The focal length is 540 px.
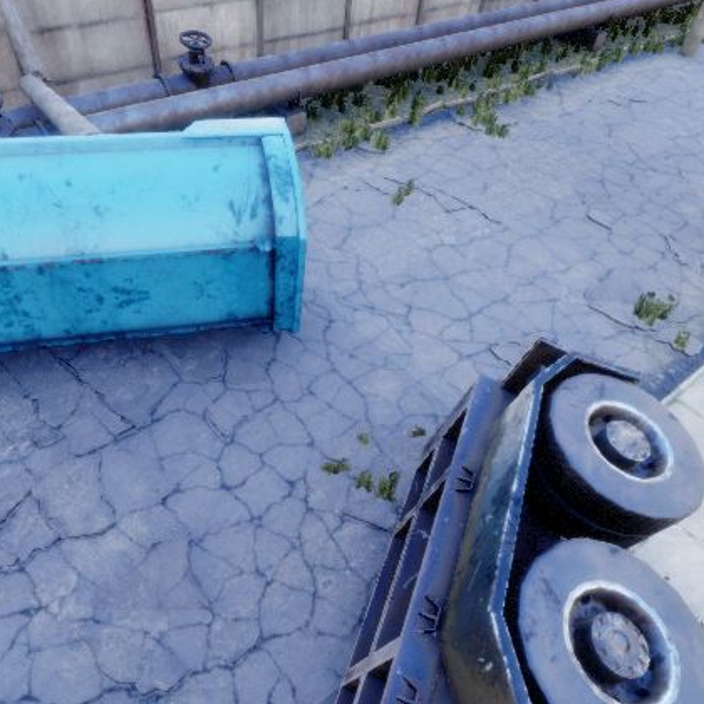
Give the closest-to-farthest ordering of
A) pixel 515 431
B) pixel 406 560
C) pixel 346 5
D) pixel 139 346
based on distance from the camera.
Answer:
pixel 515 431 < pixel 406 560 < pixel 139 346 < pixel 346 5

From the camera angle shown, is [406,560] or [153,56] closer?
[406,560]

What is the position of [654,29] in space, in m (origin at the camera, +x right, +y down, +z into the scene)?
(11.06, -11.70, 22.14)

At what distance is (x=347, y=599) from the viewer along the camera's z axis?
5.61m

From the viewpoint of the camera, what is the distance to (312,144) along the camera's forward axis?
1274cm

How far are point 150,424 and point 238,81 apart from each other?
8875 millimetres

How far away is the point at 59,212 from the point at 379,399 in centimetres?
463

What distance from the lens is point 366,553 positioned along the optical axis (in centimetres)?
601

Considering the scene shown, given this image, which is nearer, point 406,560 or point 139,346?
point 406,560

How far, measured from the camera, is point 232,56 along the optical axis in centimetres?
1430

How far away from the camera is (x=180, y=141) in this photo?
6.57 meters

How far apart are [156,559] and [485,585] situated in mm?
3886

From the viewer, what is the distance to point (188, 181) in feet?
21.0

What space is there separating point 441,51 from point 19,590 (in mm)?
15132

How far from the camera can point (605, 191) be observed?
42.1 ft

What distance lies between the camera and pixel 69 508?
5.91 meters

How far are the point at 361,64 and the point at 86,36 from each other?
19.8ft

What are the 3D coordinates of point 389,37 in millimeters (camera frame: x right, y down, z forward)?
(897, -7922, 14840)

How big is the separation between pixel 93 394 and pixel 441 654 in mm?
5765

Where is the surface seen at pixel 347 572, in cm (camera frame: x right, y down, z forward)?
(-5, 251, 582)

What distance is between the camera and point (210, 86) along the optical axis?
39.7ft

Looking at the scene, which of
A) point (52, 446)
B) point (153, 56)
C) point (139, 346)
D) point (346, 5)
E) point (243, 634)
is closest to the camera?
point (243, 634)

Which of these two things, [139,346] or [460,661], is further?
[139,346]
